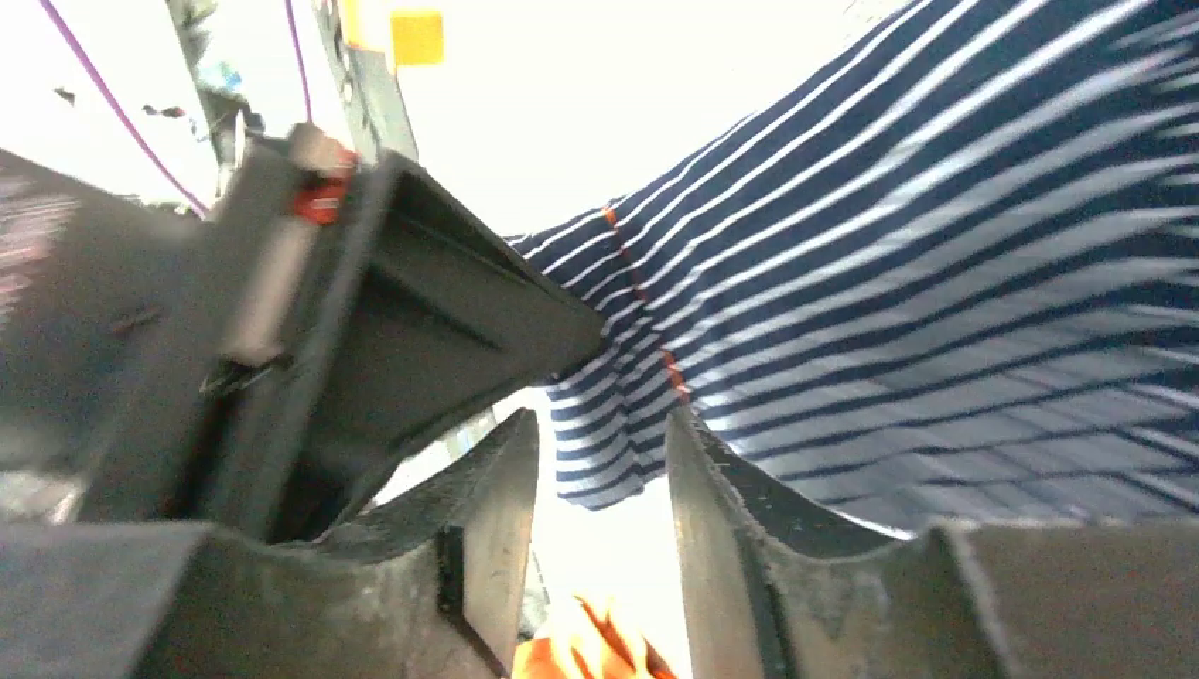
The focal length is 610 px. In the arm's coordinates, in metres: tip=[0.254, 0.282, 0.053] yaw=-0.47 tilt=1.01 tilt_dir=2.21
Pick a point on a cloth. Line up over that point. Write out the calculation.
Cloth: at (897, 279)
Where the gripper would land: (720, 372)
Offset right in the image ≈ 0.042 m
Offset up in the image ≈ 0.039 m
Image right, in the arm's axes = (cos(yaw), sin(yaw)) = (cos(-0.47), sin(-0.47)) = (0.892, -0.453)
Image up, in the arm's axes = (-sin(yaw), cos(yaw)) = (0.453, 0.892)
Move = offset right * image right + offset up * image up = 0.042 * (0.892, -0.453) + 0.039 * (0.453, 0.892) = (0.055, 0.016) m
New position = tip + move = (0.254, 0.282) + (0.055, 0.016) = (0.309, 0.298) m
Length of the move = sqrt(0.055^2 + 0.016^2) = 0.057 m
Lined up before moving (within 0.02 m)? 0.057 >= 0.02, so no
